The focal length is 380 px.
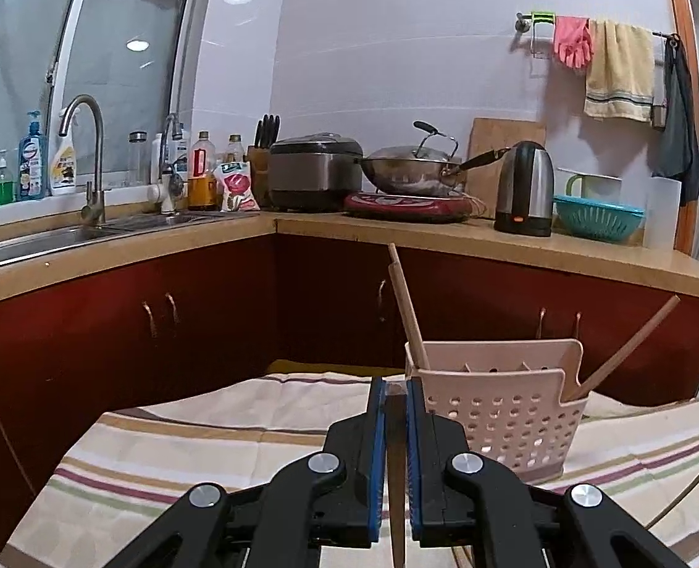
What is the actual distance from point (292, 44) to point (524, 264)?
1.481 m

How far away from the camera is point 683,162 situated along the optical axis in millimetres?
759

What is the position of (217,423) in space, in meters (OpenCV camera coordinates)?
(-0.175, 0.177, 0.451)

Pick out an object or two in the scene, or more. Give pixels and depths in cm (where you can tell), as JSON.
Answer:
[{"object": "wooden chopstick", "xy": [398, 546]}, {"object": "striped cloth", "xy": [181, 453], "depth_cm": 37.1}, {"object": "pink perforated utensil basket", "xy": [511, 422], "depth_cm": 30.2}, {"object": "L-shaped counter", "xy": [582, 255], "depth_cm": 61.6}, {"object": "sink", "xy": [45, 243]}]

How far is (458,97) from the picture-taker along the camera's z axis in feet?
3.930

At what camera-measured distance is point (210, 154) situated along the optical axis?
1.178 metres

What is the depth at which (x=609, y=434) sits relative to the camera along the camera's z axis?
37.6 cm

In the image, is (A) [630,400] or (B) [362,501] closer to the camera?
(B) [362,501]

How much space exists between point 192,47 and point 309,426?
4.897ft

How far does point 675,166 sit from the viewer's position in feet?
2.550

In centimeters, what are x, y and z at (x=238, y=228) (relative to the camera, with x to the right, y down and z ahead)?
(-26.3, -13.2, 86.8)

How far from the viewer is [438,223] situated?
92.8 centimetres

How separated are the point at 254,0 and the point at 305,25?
0.915ft

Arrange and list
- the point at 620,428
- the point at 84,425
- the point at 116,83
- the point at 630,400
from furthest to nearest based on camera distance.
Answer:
1. the point at 116,83
2. the point at 630,400
3. the point at 84,425
4. the point at 620,428

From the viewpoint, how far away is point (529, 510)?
0.056 metres

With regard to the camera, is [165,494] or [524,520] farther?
[165,494]

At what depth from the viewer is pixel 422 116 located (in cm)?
128.0

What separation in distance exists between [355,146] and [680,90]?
42.69 inches
